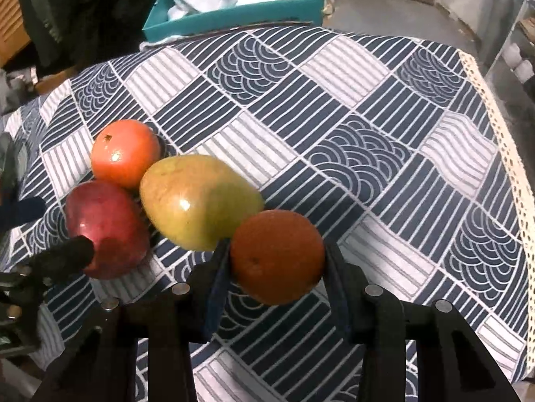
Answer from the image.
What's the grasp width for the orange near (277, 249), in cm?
4.0 centimeters.

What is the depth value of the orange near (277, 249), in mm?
94 millimeters.

